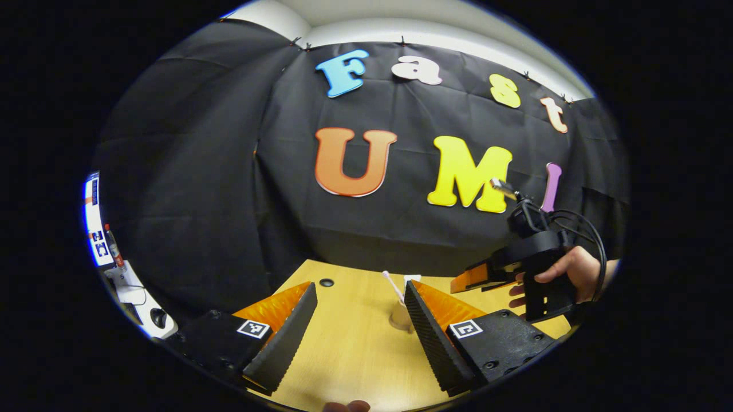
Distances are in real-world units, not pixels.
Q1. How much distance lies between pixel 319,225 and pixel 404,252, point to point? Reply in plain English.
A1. That's roughly 13.7 inches.

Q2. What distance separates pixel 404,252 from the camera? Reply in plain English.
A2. Depth: 26.8 inches.

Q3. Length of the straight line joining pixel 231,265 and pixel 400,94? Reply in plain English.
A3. ~40.6 inches

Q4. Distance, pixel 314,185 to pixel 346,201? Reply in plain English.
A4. Roughly 5.6 inches.

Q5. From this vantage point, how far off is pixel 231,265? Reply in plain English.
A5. Looks like 22.0 inches.

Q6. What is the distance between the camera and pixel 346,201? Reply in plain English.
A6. 26.0 inches from the camera.

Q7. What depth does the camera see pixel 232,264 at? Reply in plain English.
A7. 22.2 inches.

